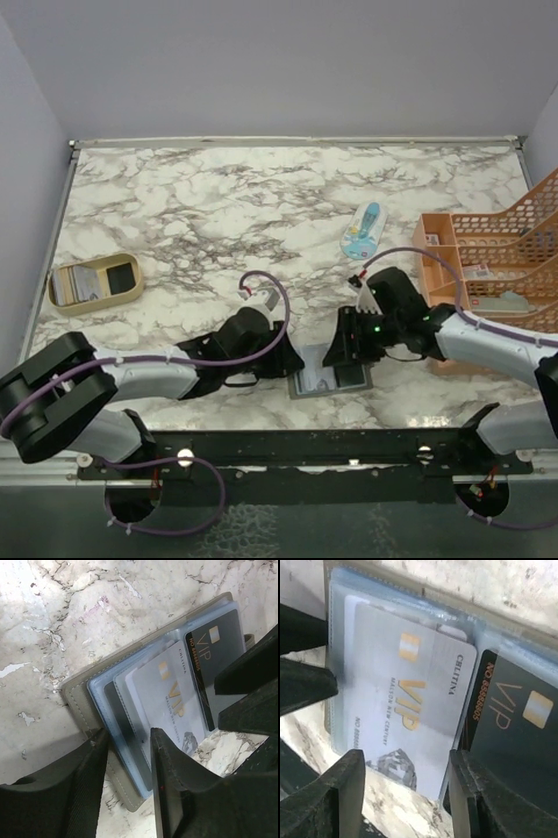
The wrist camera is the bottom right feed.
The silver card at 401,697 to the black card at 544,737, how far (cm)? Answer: Just about 6.4 cm.
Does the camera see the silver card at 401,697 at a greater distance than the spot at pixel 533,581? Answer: yes
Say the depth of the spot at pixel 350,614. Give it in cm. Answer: 16.7 cm or so.
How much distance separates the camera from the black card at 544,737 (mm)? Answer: 130 mm or so.
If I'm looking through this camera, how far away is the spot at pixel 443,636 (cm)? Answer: The camera is 14.4 cm from the spot at pixel 443,636.
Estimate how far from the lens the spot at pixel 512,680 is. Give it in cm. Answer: Maybe 13.2 cm.
